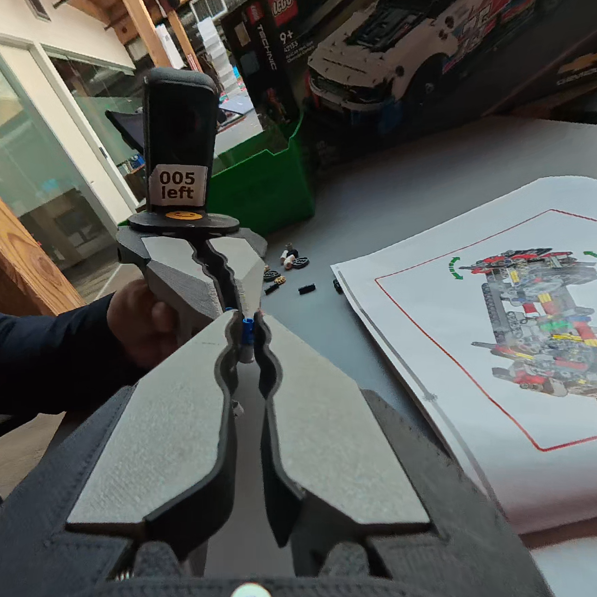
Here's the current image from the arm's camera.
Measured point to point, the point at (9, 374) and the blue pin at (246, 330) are 32.8 cm apart.
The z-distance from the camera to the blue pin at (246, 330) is 13.4 cm.
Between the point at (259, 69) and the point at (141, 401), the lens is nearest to the point at (141, 401).
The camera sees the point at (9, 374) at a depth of 32.1 cm.
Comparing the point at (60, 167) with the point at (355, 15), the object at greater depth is the point at (60, 167).
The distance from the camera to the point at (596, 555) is 12.6 cm.
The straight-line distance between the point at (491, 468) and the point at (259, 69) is 66.7 cm.
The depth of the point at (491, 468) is 14.1 cm.
